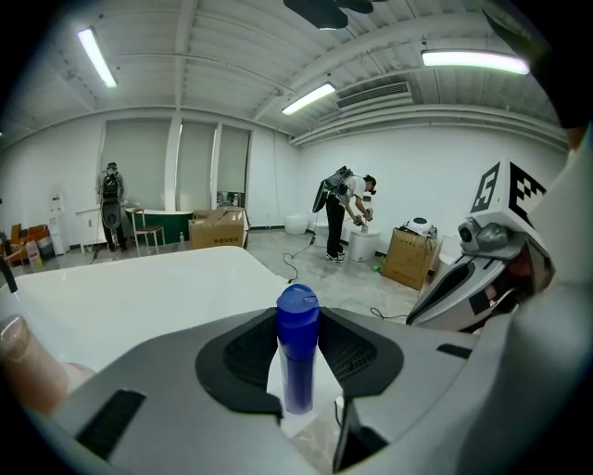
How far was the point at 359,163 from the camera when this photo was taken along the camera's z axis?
2.536 meters

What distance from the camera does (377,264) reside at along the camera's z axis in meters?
2.131

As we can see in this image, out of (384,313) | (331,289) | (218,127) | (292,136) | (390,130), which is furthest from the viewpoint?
(292,136)

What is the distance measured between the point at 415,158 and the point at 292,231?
301.2cm

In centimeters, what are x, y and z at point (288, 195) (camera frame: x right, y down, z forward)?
(-21.2, -123.7, 394.3)

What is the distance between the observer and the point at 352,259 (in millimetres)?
2295

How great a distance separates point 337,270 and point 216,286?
167.7cm

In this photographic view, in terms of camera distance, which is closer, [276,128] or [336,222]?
[336,222]

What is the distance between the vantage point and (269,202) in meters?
3.690

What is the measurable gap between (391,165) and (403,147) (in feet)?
1.342

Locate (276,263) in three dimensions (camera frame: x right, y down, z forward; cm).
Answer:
(-26.3, 35.3, 187.0)

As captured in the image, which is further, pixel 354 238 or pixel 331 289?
pixel 354 238

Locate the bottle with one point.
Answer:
[298, 344]

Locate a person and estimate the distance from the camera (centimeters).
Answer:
[334,215], 199.4 centimeters

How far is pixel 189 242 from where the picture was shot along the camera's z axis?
7.277 feet

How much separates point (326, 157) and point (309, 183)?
833mm

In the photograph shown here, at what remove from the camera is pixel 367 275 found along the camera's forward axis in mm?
1794

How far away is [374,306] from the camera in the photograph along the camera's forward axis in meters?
1.183

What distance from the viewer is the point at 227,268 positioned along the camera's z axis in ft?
1.790
